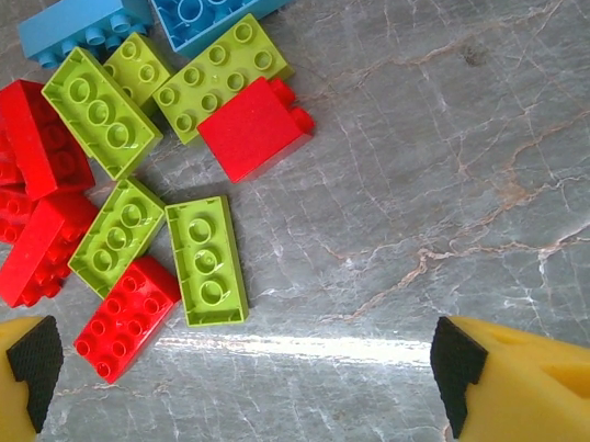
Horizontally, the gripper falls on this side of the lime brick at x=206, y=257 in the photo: right
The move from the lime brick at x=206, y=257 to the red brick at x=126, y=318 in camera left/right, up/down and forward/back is 1.7 inches to the left, 1.3 inches down and 0.2 inches forward.
